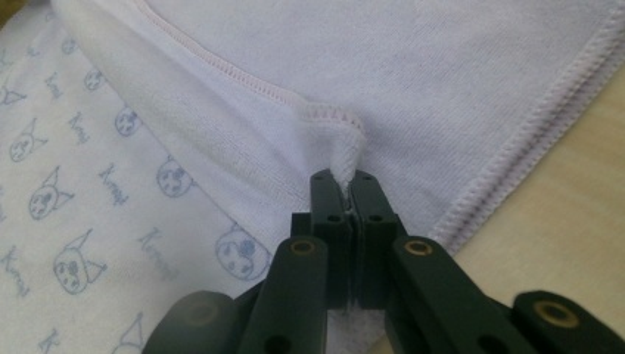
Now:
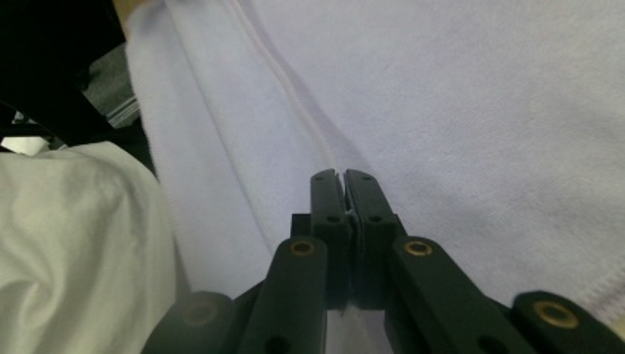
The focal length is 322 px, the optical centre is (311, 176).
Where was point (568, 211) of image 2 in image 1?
hidden
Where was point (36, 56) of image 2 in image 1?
out of view
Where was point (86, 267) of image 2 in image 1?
out of view
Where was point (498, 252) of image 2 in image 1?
hidden
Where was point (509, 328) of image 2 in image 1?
on the gripper
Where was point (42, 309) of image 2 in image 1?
out of view
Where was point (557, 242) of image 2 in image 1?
hidden
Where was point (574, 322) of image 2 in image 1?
on the gripper
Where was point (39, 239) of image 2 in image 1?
out of view
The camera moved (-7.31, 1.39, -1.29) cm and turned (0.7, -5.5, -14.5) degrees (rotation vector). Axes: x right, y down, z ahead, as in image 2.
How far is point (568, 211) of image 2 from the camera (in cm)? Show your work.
Same point in image 1: hidden, so can't triangulate
Estimated depth: about 10.8 cm
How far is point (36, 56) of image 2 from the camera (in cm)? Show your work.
Same point in image 1: out of view, so can't triangulate
Estimated depth: about 38.8 cm
